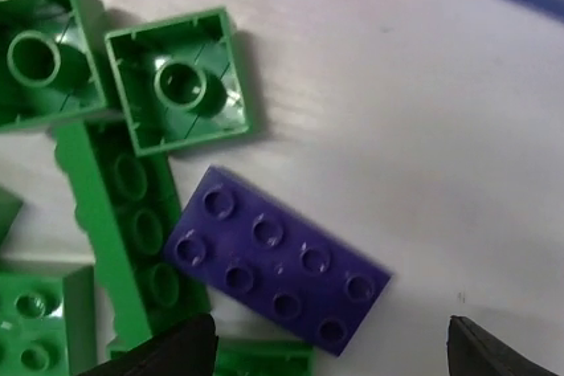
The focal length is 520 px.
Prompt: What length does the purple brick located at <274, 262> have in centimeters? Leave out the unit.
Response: 6.1

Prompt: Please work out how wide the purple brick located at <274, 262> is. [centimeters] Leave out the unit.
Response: 3.1

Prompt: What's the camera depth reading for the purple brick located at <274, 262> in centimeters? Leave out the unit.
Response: 15.1

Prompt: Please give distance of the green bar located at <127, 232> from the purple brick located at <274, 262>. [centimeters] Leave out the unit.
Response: 4.0

